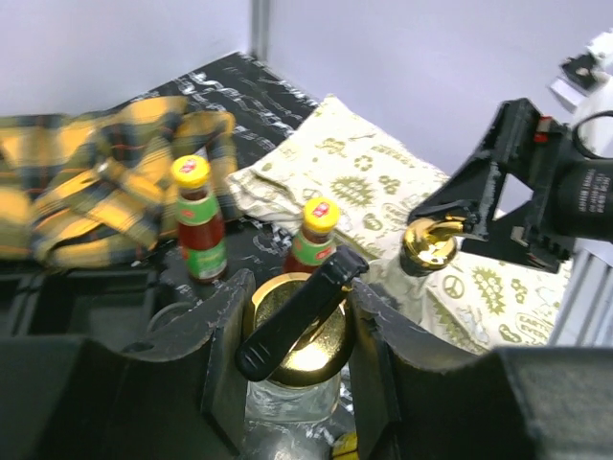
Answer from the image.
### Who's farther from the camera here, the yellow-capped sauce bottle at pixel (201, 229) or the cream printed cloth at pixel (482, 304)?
Between the yellow-capped sauce bottle at pixel (201, 229) and the cream printed cloth at pixel (482, 304), the object deeper in the scene is the cream printed cloth.

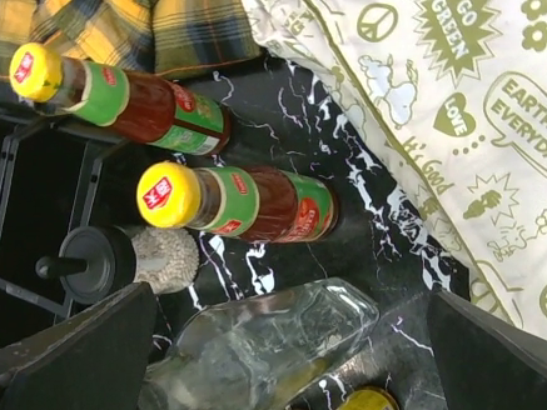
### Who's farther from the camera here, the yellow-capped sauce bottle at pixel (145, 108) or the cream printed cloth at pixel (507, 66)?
Between the yellow-capped sauce bottle at pixel (145, 108) and the cream printed cloth at pixel (507, 66), the object deeper in the scene is the yellow-capped sauce bottle.

